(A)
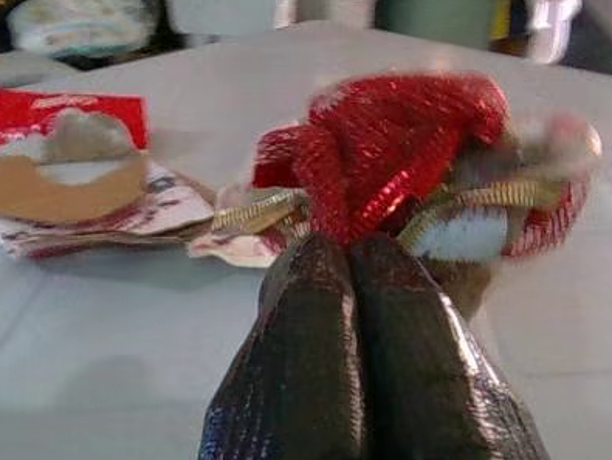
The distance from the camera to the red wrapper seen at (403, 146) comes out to 112 millimeters.
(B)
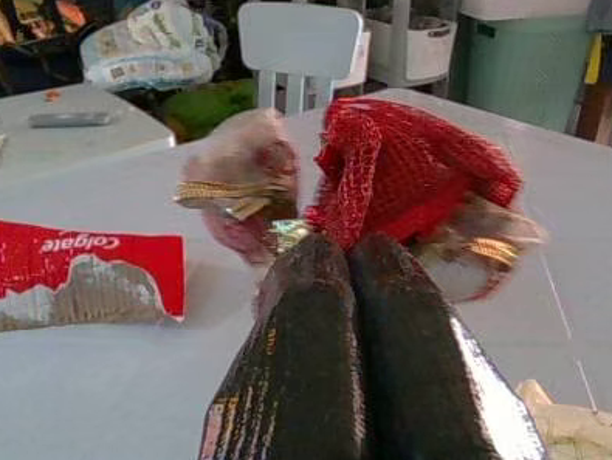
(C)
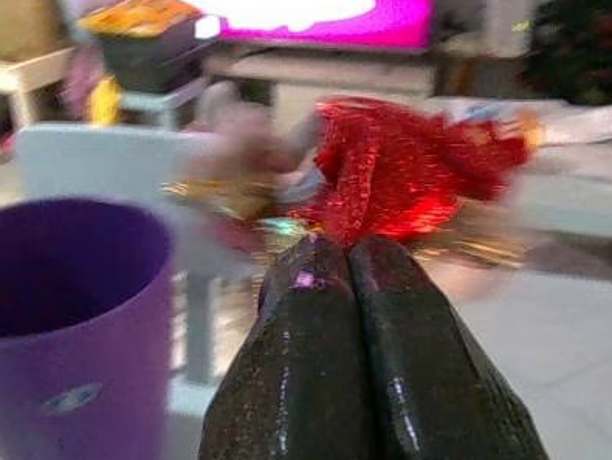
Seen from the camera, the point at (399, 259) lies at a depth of 86 millimeters.
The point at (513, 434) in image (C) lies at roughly 62 millimeters from the camera.
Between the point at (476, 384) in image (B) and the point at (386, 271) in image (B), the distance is 20 millimeters.
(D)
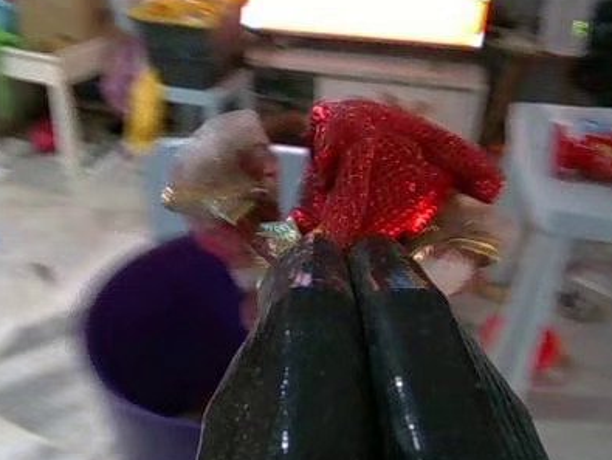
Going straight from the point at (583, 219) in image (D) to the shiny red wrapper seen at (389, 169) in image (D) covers 946 millimeters.
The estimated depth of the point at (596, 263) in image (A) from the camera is 339 millimeters.
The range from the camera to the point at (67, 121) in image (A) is 435 millimeters.
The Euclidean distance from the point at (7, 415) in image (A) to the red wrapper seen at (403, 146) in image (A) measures 203 millimeters.
